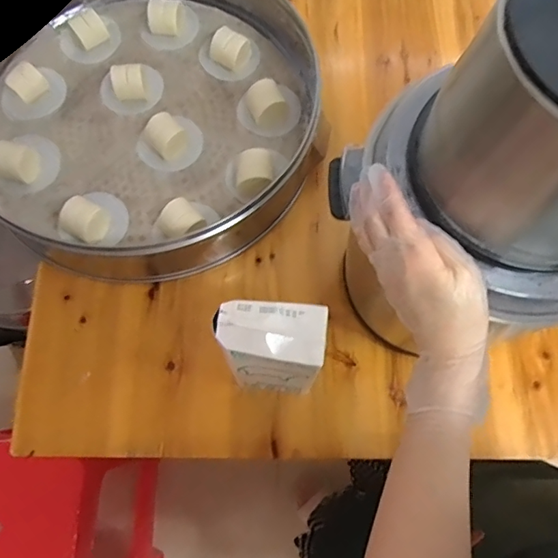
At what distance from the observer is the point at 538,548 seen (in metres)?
0.376

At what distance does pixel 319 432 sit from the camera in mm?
620

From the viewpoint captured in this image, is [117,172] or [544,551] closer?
[544,551]

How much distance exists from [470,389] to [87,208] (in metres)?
0.538

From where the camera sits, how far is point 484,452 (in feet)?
2.012

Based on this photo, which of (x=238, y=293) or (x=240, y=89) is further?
(x=240, y=89)

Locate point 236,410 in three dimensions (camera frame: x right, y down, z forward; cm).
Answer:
(-5.5, 17.0, 63.3)

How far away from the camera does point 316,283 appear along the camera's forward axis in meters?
0.682

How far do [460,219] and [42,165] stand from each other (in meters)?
0.596

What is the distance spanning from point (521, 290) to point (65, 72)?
0.739 meters

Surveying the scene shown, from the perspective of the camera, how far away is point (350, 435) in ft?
2.039

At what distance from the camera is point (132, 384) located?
635mm

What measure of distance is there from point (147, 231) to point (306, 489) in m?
0.870

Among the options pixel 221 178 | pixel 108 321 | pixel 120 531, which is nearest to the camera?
pixel 108 321

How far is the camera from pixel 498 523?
0.433 metres

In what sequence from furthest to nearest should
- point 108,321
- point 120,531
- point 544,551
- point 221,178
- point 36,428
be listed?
point 120,531, point 221,178, point 108,321, point 36,428, point 544,551

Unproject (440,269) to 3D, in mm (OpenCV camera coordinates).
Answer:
(117, -7, 357)

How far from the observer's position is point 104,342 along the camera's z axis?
0.653 meters

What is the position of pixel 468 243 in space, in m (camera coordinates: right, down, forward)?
(0.149, -0.028, 0.389)

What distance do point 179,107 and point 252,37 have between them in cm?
17.7

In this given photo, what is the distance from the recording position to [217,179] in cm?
72.5

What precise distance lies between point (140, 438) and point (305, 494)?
0.773 metres

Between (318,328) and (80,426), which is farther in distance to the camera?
(80,426)
